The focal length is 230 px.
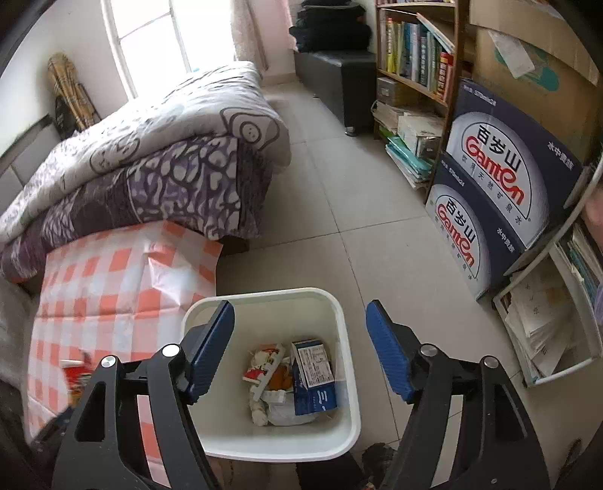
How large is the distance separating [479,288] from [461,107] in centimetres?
47.6

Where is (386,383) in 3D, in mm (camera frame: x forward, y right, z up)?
(436, 193, -312)

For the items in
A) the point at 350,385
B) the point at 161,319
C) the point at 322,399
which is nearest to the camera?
the point at 350,385

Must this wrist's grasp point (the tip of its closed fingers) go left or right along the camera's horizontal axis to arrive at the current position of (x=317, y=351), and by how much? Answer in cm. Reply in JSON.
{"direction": "right", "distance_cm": 2.9}

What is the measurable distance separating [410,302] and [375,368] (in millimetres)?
192

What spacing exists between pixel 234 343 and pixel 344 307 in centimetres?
28.2

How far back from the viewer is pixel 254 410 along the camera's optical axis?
0.387m

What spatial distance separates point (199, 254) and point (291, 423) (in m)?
0.409

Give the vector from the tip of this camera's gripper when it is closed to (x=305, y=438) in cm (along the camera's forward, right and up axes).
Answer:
(15.1, 0.5, -27.2)

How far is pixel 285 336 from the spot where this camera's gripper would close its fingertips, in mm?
299

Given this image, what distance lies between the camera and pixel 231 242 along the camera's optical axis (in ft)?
2.133

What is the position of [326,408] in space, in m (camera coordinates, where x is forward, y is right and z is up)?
(0.362, 0.047, -0.308)

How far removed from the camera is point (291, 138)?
3.623 ft

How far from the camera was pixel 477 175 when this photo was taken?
0.434 meters

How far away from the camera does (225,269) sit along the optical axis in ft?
2.174

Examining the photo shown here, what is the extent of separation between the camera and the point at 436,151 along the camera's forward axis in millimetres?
615

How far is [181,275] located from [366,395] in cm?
45.7

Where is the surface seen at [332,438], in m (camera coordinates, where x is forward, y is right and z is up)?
(0.245, 0.044, -0.273)

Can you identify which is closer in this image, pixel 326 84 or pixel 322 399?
pixel 322 399

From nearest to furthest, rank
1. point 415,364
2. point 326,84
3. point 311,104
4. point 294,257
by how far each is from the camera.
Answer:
point 415,364
point 294,257
point 326,84
point 311,104

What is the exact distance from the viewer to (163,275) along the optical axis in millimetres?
358

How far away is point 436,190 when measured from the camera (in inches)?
24.35

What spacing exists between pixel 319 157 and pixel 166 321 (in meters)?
0.880

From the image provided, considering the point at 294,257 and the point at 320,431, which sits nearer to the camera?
the point at 320,431

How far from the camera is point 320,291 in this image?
301 millimetres

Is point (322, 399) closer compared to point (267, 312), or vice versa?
point (267, 312)

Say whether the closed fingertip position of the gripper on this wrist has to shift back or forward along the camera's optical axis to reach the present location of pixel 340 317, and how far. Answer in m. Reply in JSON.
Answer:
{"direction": "forward", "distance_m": 0.149}
